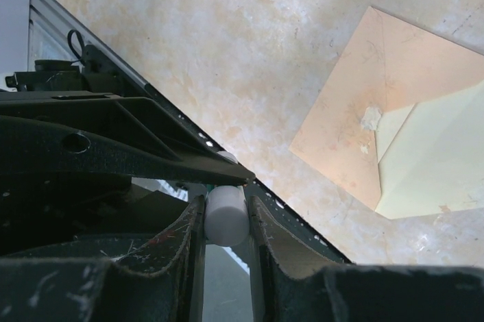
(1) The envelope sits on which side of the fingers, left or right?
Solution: right
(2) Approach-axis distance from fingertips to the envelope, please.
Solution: approximately 11.1 cm
